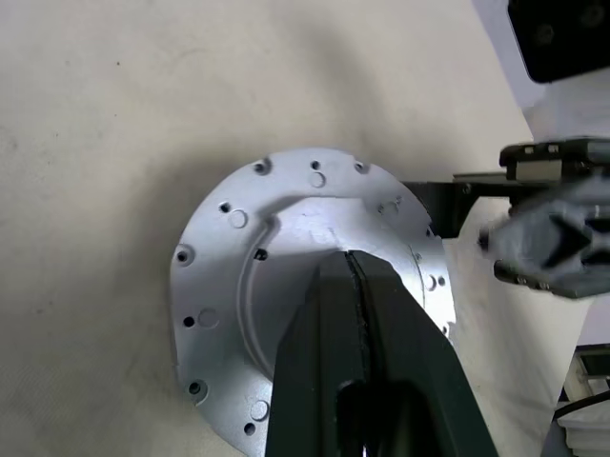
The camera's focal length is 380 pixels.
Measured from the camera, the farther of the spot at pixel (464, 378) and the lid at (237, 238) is the lid at (237, 238).
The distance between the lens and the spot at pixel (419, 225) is 13.6 cm.
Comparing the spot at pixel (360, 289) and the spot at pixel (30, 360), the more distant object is the spot at pixel (30, 360).
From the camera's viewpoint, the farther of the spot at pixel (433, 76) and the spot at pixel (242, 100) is the spot at pixel (433, 76).
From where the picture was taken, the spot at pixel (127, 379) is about 11.2 cm away.
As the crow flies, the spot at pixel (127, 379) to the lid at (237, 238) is 5.5 cm.
